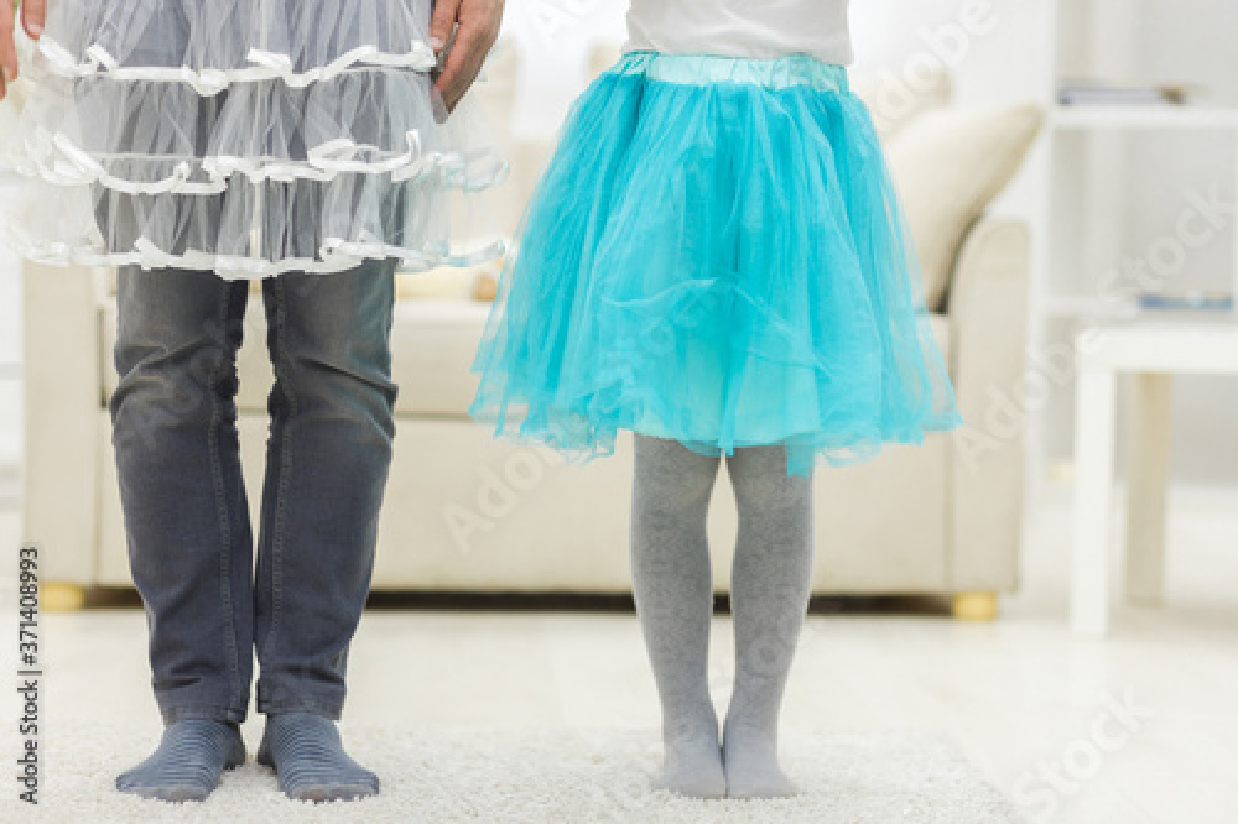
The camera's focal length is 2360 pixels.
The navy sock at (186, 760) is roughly 10 cm across.
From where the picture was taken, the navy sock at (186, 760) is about 282 cm away.
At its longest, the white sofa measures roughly 176 cm.
